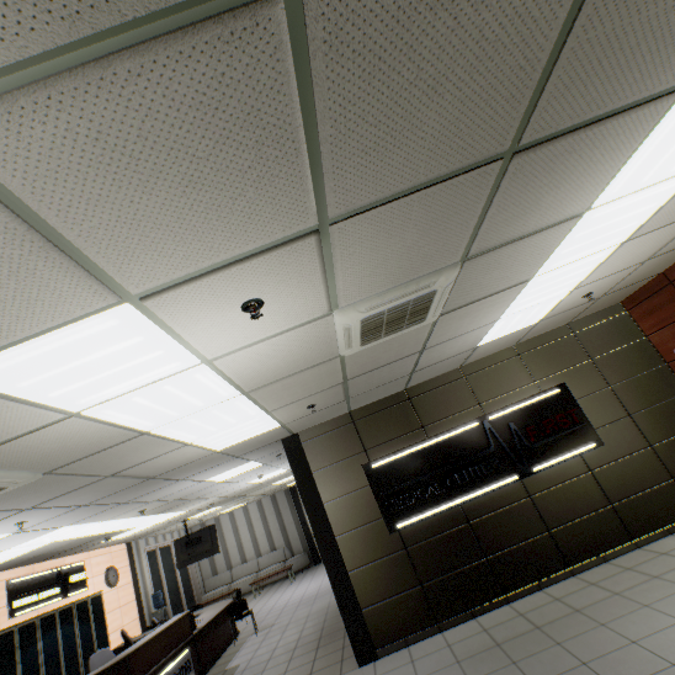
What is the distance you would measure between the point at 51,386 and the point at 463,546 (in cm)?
574

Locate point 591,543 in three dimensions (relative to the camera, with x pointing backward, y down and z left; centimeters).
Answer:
(-576, 294, -360)

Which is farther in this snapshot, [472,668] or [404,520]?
[404,520]

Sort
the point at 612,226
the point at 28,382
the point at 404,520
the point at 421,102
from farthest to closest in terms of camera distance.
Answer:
1. the point at 404,520
2. the point at 612,226
3. the point at 28,382
4. the point at 421,102

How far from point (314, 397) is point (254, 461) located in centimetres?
343

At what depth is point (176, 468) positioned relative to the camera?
5464 millimetres

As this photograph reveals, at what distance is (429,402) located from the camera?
21.6 ft

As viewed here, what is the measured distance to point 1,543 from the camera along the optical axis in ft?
18.0

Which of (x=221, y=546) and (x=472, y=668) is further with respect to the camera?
(x=221, y=546)

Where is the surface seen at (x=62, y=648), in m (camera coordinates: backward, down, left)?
(-7.93, 6.62, 5.87)

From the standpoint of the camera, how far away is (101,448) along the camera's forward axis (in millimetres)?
3536

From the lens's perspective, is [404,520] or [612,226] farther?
[404,520]

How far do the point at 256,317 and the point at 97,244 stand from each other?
0.97 metres

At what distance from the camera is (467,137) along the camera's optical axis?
5.91 feet

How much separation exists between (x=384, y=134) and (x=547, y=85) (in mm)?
742

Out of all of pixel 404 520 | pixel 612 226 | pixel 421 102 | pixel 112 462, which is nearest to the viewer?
pixel 421 102

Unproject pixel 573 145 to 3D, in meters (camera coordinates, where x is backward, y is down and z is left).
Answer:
(-2.20, -1.02, -1.25)

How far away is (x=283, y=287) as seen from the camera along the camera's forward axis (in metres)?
2.30

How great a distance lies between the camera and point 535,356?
6.78 m

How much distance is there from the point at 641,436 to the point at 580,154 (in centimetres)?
572

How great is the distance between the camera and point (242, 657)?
777 centimetres

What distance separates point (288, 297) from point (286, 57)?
139cm

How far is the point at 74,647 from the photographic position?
27.0ft
